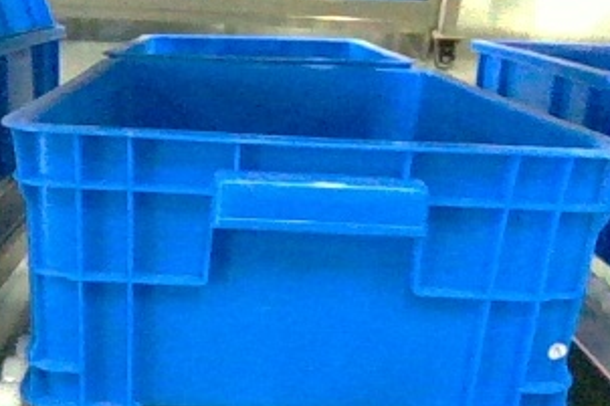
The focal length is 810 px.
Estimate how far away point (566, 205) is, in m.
0.40
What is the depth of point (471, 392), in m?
0.44
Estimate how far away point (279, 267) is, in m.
0.41
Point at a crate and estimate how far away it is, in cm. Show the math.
Location: (314, 241)
Endpoints: (29, 219), (594, 244)
Size in pixels = sqrt((594 - 29)^2 + (244 - 219)^2) = 566 px
Physical size: about 28.7 cm
Distance from the camera = focal length * physical size / size in pixels = 810 * 28.7 / 566 = 41.1 cm
